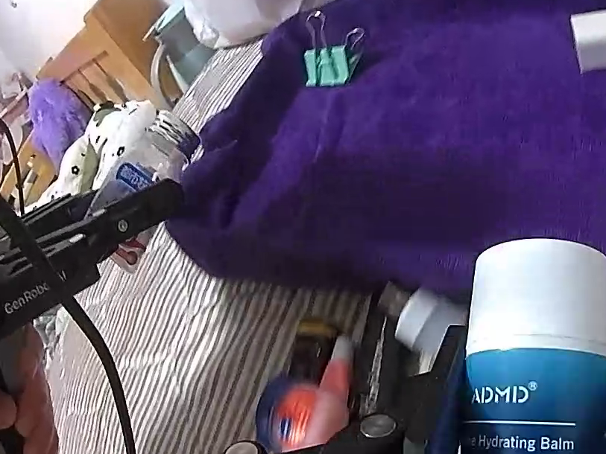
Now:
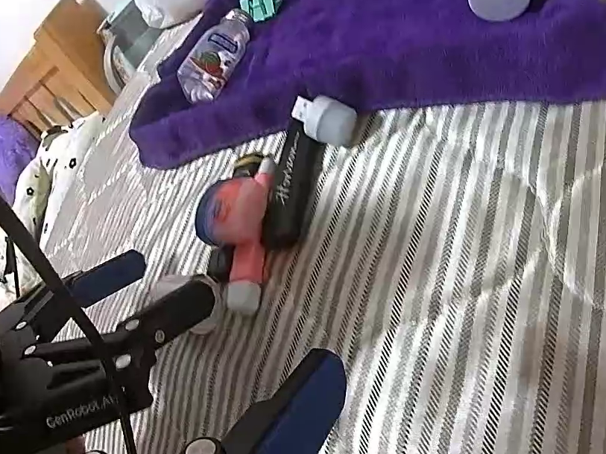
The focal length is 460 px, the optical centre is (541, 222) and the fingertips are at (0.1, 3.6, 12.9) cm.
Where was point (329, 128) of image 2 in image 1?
[431, 339]
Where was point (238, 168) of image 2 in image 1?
[305, 337]
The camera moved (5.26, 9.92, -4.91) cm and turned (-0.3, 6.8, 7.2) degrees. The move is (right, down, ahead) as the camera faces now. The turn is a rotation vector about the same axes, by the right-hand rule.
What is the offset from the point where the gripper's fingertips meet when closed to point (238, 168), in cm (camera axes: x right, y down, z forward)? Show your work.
Same point in image 1: (305, 337)
Lens distortion: too large to triangulate
Depth by eye ≈ 22.7 cm
Right of the camera ≈ -17.8 cm
Down from the camera ≈ -3.2 cm
From the fingertips = (right, down, depth) - fingertips = (-17.8, -3.2, 22.7) - (0.1, 3.6, 12.9) = (-17.9, -6.8, 9.8) cm
Is that point where the fingertips would close? no
